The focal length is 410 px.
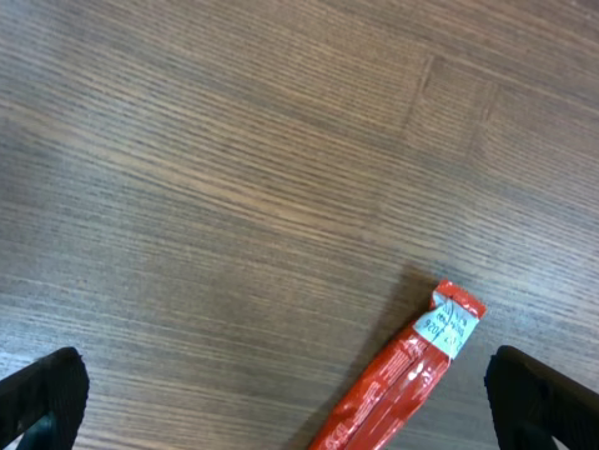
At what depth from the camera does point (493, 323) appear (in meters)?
0.218

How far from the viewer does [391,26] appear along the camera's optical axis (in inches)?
7.40

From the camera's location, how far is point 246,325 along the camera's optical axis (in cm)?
19.4

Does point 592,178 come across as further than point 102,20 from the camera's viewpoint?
Yes

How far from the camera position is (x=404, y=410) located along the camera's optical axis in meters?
0.198

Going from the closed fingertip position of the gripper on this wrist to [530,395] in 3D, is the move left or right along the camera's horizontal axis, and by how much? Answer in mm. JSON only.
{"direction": "right", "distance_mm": 49}

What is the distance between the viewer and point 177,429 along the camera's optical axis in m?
0.194

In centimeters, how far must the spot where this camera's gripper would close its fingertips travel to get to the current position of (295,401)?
12.1

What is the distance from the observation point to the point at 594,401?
6.8 cm

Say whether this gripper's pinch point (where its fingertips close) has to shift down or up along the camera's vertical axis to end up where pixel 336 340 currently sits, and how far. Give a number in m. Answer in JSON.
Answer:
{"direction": "down", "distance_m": 0.024}

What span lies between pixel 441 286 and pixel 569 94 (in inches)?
4.71

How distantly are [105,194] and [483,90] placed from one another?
0.605 feet

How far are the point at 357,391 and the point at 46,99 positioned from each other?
0.640 ft

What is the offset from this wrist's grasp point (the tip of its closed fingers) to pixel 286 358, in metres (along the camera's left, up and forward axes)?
(0.003, -0.032, 0.104)

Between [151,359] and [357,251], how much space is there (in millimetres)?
110

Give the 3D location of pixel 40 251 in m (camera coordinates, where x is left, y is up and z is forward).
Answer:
(0.113, -0.012, 0.173)

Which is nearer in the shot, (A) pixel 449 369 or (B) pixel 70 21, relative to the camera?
(B) pixel 70 21

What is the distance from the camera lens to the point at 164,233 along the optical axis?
0.594 ft

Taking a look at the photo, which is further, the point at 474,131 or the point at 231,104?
the point at 474,131

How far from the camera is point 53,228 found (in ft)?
0.566

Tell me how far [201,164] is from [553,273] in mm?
193

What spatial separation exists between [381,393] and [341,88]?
147mm

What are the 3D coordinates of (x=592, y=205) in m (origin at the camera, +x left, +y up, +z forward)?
(-0.157, 0.010, 0.219)

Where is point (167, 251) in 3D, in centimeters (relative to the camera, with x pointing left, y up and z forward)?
(6.0, -1.2, 18.3)

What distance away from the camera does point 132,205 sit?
17.7 centimetres
